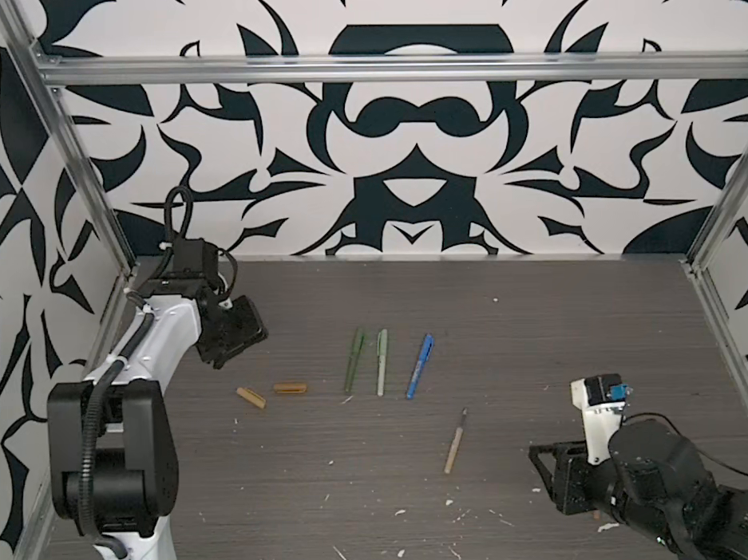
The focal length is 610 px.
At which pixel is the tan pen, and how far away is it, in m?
(457, 435), 0.978 m
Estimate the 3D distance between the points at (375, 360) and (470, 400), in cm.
18.0
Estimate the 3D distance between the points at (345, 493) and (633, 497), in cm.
48.4
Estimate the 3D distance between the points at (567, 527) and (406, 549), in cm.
23.9
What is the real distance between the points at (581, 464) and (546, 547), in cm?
30.4
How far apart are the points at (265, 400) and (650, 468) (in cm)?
66.6
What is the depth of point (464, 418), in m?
1.003
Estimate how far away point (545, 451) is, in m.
0.689
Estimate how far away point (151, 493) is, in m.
0.527
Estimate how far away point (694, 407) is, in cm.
103.9
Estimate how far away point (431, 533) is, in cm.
89.0
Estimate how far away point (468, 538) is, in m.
0.880
